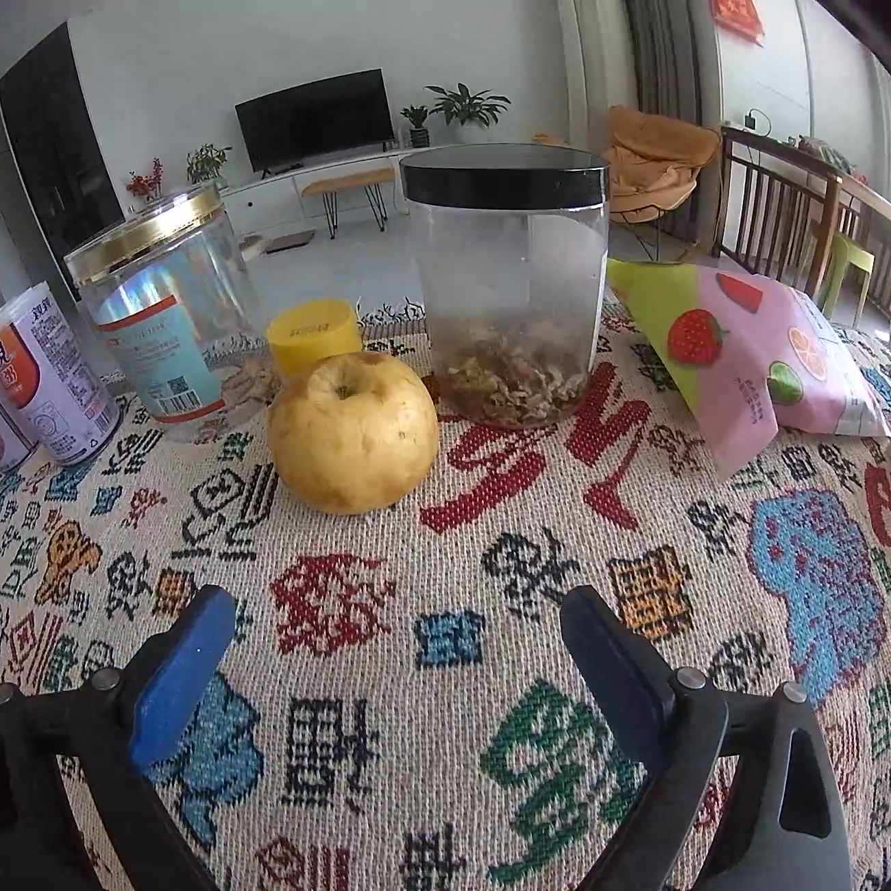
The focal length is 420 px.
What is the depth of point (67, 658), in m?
0.139
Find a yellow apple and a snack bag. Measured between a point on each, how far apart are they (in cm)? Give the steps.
Yellow apple: pixel (352, 428), depth ≈ 14.1 cm
Snack bag: pixel (748, 347), depth ≈ 13.0 cm
Offset across the image ≈ 17.4 cm
Depth offset = 14.1 − 13.0 = 1.1 cm
Straight-line distance = √(offset across the image² + depth offset²) = √(17.4² + 1.1²) = 17.4 cm
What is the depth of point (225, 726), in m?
0.119
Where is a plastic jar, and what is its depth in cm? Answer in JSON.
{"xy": [508, 224], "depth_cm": 12.6}
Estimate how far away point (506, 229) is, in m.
0.128
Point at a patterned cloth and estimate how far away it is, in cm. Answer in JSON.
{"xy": [397, 722], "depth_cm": 11.6}
